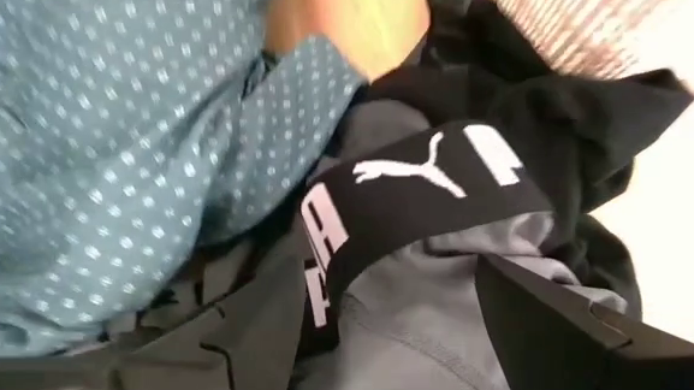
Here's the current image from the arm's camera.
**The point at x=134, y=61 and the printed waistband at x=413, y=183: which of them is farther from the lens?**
The point at x=134, y=61

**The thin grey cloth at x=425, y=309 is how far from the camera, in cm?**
~11.2 cm

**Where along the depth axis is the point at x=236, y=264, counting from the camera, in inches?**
~7.3 in

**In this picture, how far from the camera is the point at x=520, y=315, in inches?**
~3.2 in

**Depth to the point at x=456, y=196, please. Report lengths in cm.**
~11.4 cm

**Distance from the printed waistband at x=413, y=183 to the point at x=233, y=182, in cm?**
~8.2 cm

